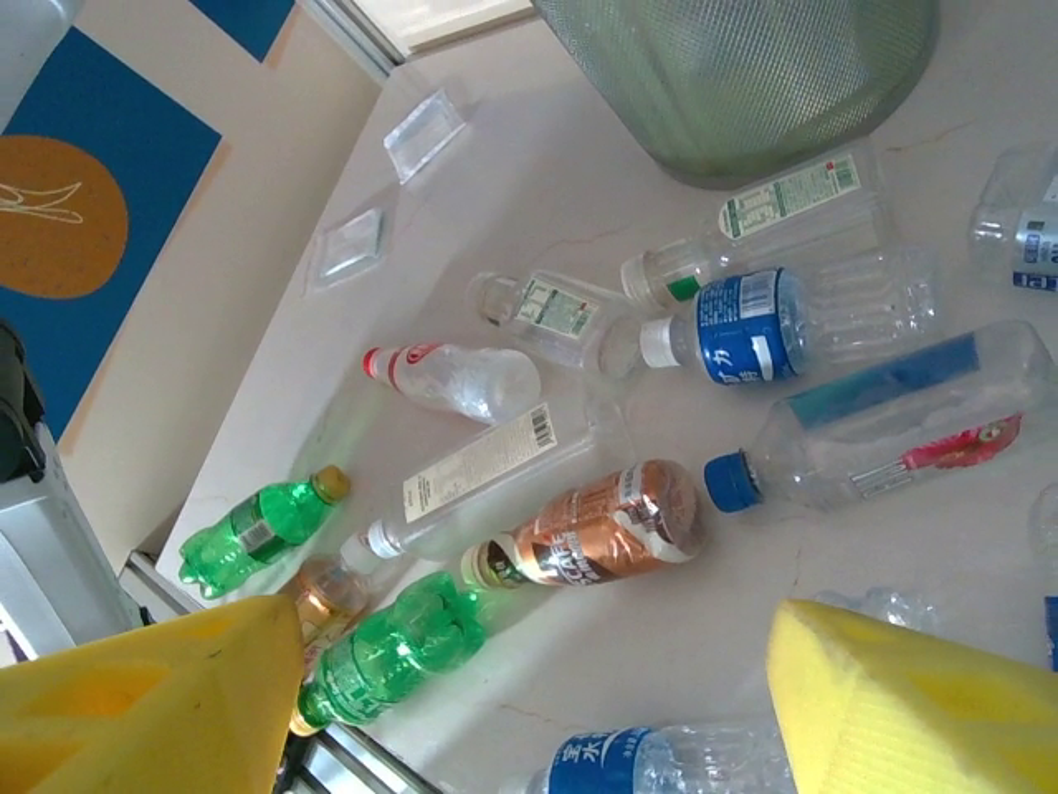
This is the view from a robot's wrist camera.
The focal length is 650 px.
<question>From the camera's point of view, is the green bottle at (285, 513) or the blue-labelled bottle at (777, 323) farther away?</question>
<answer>green bottle</answer>
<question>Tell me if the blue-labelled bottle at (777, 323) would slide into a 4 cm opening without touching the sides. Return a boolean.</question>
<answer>False</answer>
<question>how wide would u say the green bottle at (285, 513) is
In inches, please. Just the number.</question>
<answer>2.2</answer>
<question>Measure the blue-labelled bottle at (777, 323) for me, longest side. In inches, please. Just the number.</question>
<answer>6.2</answer>
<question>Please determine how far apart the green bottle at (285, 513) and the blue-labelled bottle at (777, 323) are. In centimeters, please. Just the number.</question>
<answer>42.4</answer>
